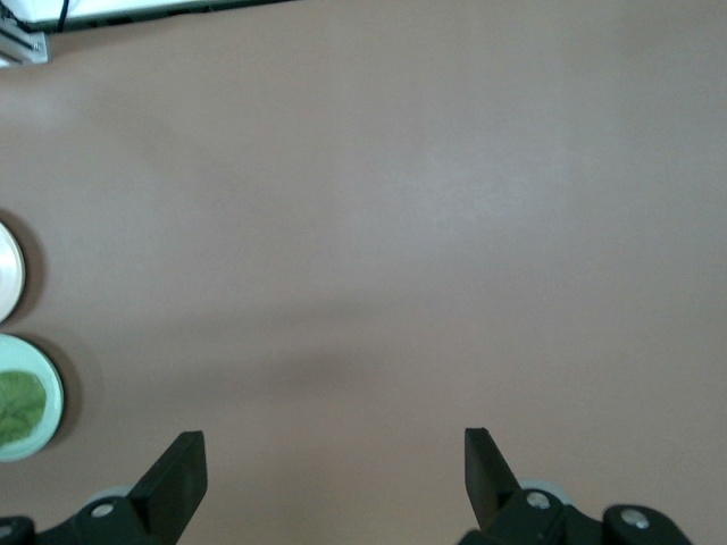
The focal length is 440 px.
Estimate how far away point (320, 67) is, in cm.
63.3
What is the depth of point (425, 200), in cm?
63.6
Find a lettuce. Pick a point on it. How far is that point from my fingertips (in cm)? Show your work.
Where the fingertips would meet: pixel (337, 434), depth: about 16.4 cm
Lettuce: pixel (19, 408), depth: about 68.1 cm
Forward = object depth - fingertip depth = 68.1 - 16.4 = 51.7 cm
Right of the fingertips: about -53.1 cm
Down from the fingertips: about 15.0 cm
Straight-line distance = sqrt(forward^2 + right^2 + down^2) = sqrt(51.7^2 + (-53.1)^2 + 15.0^2) = 75.6 cm
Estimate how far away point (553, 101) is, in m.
0.614
